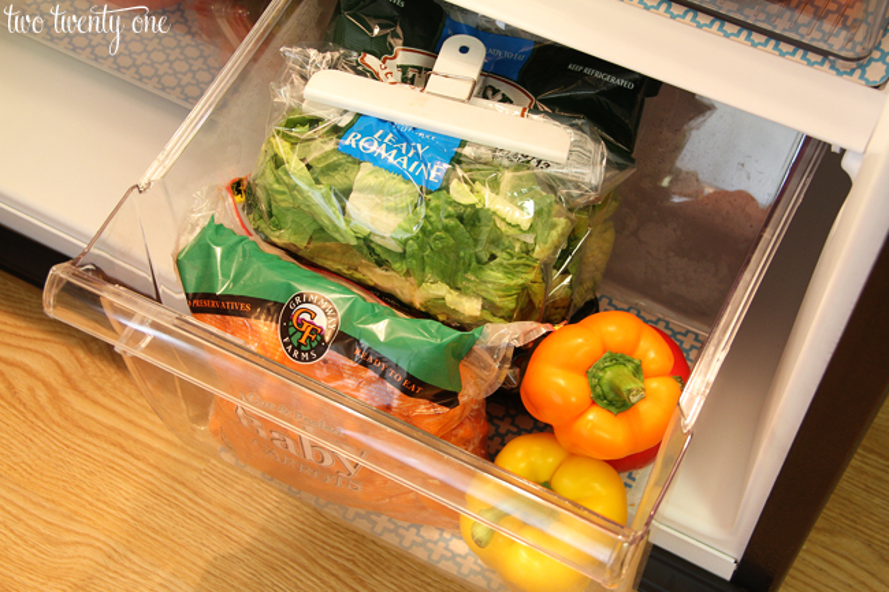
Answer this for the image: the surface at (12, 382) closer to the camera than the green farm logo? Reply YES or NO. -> NO
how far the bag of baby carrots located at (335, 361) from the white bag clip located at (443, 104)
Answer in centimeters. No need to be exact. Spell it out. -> fifteen centimetres
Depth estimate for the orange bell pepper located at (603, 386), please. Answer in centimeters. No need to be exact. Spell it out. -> forty-nine centimetres
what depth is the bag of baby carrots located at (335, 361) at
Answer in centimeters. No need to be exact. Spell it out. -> forty-nine centimetres
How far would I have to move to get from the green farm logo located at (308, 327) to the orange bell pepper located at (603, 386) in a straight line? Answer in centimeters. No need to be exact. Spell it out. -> sixteen centimetres
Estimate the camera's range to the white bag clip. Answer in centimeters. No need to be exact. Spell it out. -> fifty-one centimetres
